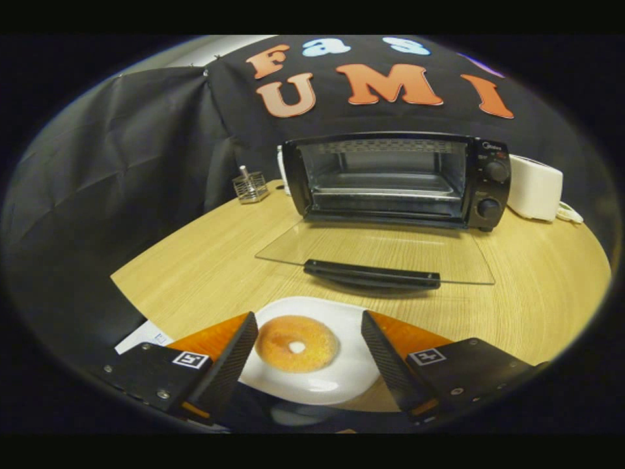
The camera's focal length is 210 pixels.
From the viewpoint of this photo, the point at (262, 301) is 9.9 inches away.
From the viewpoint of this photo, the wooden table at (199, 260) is 14.7 inches away.
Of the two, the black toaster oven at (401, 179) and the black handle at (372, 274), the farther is the black toaster oven.
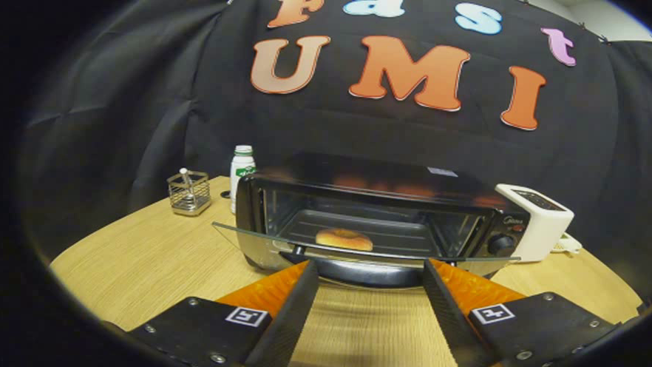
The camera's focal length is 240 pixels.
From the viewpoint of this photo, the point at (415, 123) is 24.7 inches away.
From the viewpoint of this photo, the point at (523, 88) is 18.7 inches away.
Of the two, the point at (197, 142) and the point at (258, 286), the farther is the point at (197, 142).
